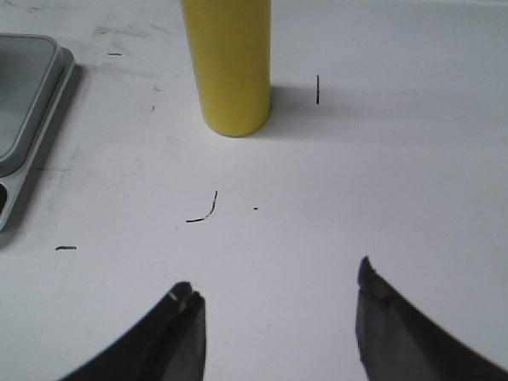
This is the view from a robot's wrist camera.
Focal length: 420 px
Does the scale at column 37, row 67 need moving right or left to be centred horizontally in the frame? Answer: Right.
Lateral avoidance of the cup: which direction should the gripper move? Answer: Right.
If we drive the gripper forward 8 centimeters, do the fingertips go past the point where they'd be even with the cup? Answer: No.
